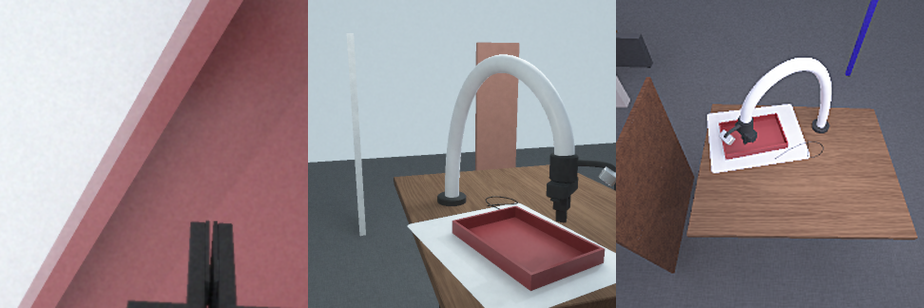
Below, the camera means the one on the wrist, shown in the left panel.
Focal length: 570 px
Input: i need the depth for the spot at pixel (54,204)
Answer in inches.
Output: 8.4in
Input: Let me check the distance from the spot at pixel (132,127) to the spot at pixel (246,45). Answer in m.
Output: 0.045m
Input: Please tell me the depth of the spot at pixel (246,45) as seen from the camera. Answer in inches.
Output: 7.0in
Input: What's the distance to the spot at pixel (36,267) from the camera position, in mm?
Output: 228mm
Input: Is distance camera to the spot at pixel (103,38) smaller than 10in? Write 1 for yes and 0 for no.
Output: 1
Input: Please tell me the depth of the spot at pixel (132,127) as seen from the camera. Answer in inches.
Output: 6.5in
